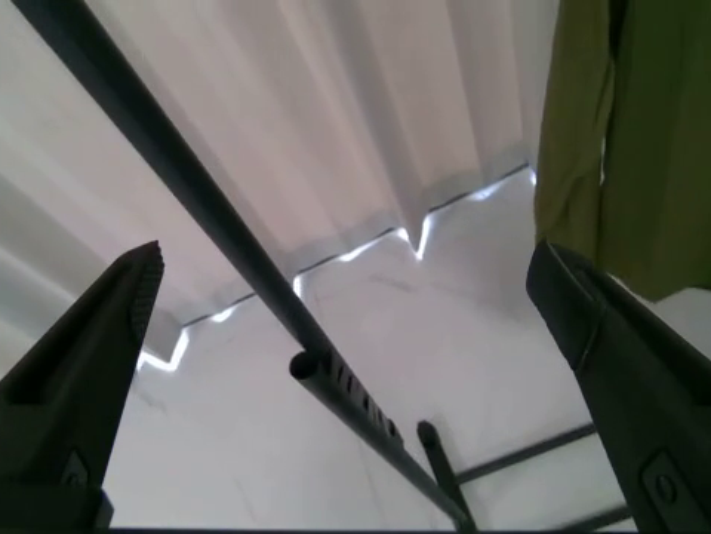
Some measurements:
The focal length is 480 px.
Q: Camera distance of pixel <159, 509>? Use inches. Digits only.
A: 45.4
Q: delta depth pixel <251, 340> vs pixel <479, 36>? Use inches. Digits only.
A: 13.3
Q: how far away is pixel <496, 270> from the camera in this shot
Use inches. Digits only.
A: 49.3
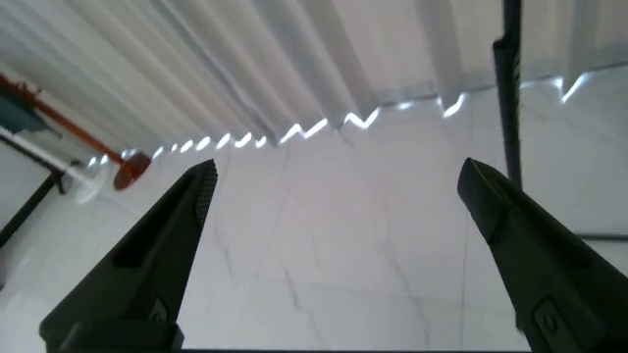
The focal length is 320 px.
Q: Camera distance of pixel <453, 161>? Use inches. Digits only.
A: 49.0
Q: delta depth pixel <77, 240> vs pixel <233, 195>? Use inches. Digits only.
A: 17.6
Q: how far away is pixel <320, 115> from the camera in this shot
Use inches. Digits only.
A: 66.9
